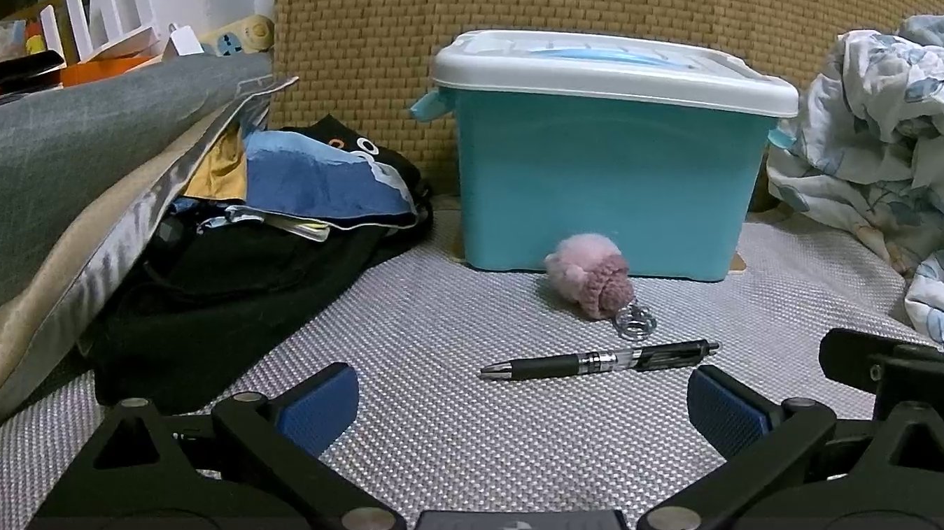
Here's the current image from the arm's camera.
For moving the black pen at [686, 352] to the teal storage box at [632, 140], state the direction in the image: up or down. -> Up
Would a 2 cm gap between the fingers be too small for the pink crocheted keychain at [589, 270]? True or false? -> True
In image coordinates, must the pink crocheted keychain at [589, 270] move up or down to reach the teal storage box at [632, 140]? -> Up
